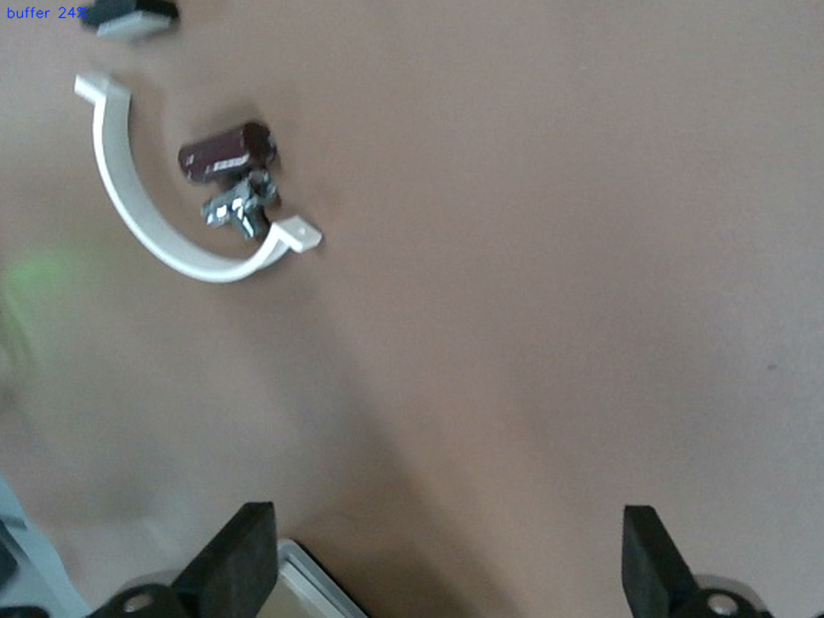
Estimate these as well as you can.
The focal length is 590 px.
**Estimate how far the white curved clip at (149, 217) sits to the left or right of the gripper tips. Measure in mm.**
Left 249 mm.

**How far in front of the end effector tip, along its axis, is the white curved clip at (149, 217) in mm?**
Approximately 295 mm.

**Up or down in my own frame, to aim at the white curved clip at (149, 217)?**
Up.

